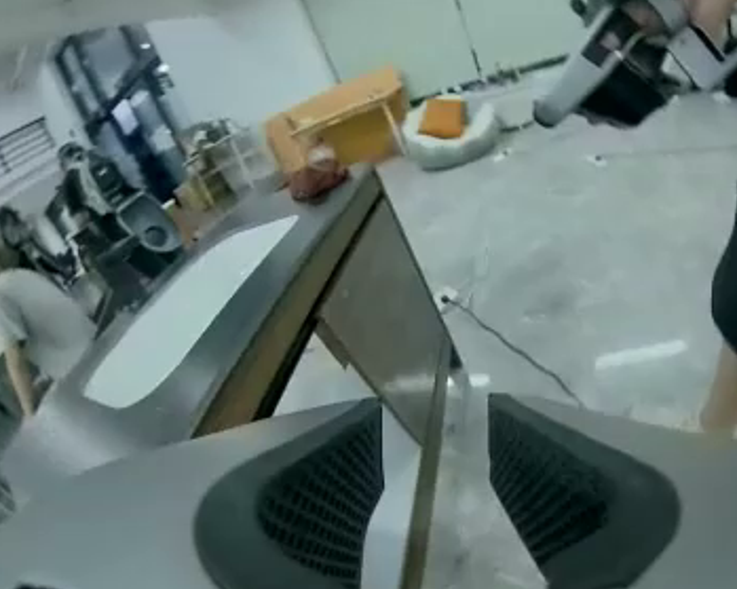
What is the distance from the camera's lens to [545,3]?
85.20 inches

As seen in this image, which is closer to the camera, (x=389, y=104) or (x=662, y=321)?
(x=662, y=321)

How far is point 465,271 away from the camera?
1.463 m

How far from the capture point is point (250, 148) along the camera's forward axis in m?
3.985

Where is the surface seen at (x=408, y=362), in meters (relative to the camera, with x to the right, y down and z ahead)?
(0.087, 0.153, 0.718)

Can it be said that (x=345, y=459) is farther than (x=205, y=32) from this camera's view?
No

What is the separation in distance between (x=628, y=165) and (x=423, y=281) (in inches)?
65.28

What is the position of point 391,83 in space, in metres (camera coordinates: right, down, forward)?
(0.183, -2.334, 3.082)

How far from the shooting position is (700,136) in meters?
1.247

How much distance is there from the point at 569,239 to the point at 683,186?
0.750 metres

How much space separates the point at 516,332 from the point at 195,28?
200.17 inches

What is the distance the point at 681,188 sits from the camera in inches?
42.79

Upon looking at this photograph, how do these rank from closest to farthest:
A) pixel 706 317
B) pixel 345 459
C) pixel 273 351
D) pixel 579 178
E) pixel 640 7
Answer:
1. pixel 345 459
2. pixel 640 7
3. pixel 273 351
4. pixel 706 317
5. pixel 579 178

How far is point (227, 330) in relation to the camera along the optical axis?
1.201 feet

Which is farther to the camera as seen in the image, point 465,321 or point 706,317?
point 465,321

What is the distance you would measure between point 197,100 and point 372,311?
4.959 metres

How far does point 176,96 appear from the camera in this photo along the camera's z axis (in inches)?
161.78

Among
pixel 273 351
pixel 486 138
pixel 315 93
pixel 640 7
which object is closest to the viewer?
pixel 640 7

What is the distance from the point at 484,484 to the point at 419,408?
0.316 meters

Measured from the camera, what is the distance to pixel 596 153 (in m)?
1.674

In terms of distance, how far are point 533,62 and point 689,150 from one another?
7.360 ft

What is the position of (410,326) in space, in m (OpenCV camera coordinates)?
(0.098, 0.076, 0.758)

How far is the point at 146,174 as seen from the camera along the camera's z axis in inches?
187.94
